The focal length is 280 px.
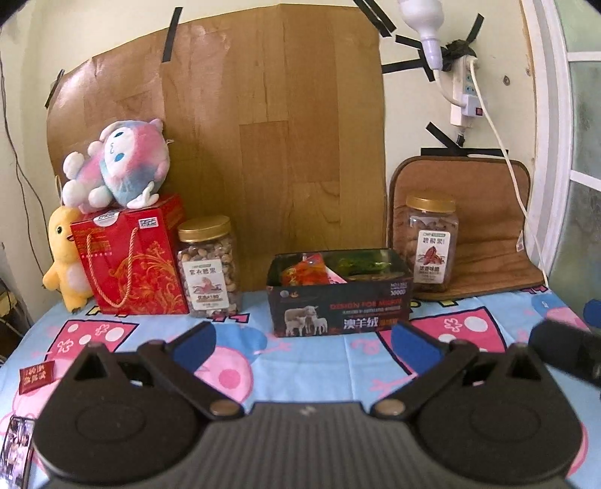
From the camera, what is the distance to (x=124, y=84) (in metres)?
0.386

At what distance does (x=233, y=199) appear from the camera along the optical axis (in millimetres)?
508

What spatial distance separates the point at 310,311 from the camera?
0.373 metres

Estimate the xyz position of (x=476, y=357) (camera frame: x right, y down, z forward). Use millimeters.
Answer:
(60, 35, 81)

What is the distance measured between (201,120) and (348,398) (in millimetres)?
498

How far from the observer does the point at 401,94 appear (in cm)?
43.4

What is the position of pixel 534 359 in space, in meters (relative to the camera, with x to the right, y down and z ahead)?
(0.080, 0.036, 0.069)

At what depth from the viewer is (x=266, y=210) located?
0.521 metres

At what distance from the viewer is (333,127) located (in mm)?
456

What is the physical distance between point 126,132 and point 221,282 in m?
0.308

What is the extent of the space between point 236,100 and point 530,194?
68.5 centimetres

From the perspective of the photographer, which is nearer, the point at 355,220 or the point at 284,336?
the point at 284,336

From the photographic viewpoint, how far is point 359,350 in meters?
0.355

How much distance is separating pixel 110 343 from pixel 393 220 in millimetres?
561

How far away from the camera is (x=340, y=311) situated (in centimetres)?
37.4

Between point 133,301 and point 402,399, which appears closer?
point 402,399

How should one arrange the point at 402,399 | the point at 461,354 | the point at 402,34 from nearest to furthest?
1. the point at 402,399
2. the point at 461,354
3. the point at 402,34
